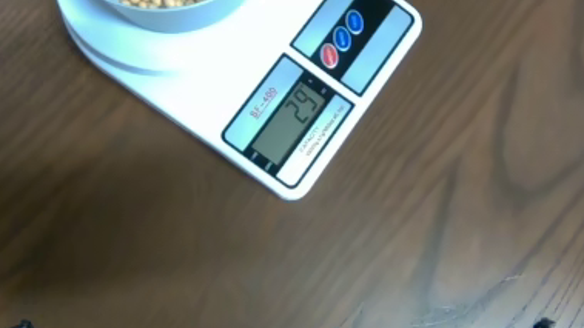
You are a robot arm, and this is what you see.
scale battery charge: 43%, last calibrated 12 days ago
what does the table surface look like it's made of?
Dark brown wood

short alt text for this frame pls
Digital kitchen scale on brown table

Give me the depth of the grey LCD display at (x=293, y=122). [cm] Format: JSON
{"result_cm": 30.7}

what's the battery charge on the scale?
The scale's battery charge is 43%.

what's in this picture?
A white digital scale sits on a brown wood-grain surface, with a bowl of small beige pieces on it, partly cut off at the top of the frame.

What distance separates the scale at (x=276, y=14) from the camera? [cm] Format: JSON
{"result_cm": 31.8}

